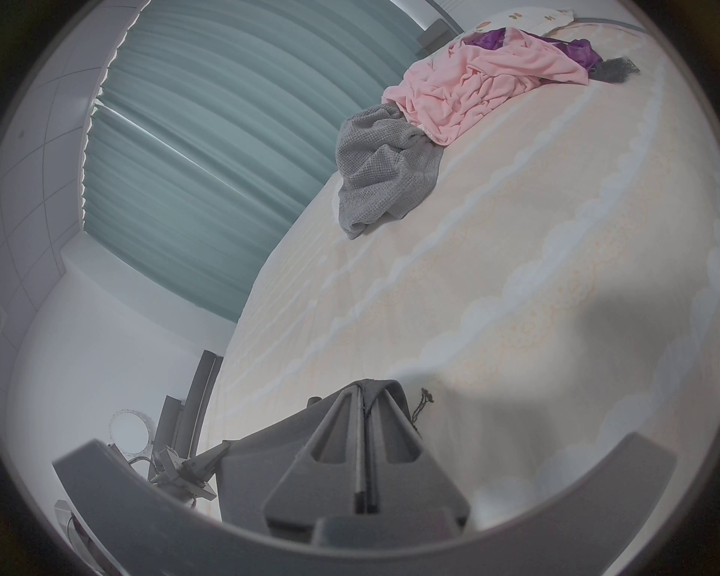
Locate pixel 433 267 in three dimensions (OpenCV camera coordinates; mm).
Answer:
(52, -15, 131)

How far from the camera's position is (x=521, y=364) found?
6.5cm

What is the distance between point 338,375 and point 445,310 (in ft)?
0.325

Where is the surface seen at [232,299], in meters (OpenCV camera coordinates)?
(-1.468, 0.119, 2.005)

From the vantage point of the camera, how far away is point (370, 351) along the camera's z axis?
13.8 cm

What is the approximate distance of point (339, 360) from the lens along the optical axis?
16.0 cm

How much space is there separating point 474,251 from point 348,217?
158 mm

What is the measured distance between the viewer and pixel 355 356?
14.7 cm

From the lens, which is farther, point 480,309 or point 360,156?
point 360,156

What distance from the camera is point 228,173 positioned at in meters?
1.117

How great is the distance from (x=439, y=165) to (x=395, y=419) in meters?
0.245

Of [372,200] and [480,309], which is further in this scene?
[372,200]

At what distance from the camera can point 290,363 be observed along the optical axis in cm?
22.9

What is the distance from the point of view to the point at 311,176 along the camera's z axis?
124.6 centimetres

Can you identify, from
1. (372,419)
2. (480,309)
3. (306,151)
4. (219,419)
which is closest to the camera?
(372,419)

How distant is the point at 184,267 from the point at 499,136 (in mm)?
2480

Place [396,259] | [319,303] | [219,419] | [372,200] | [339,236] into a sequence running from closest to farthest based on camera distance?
[396,259], [372,200], [319,303], [339,236], [219,419]

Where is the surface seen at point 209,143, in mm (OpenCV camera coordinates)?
(-1047, -1008, 938)

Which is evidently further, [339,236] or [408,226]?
[339,236]

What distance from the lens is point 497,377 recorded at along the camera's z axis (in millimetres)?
70

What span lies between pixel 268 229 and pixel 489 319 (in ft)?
5.597

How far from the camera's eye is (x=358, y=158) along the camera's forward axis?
0.671 feet

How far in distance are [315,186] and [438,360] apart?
4.868 feet
